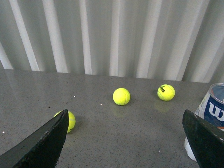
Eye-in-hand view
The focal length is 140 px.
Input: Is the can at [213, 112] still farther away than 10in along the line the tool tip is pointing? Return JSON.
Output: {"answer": false}
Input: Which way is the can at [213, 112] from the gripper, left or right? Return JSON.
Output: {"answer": "right"}
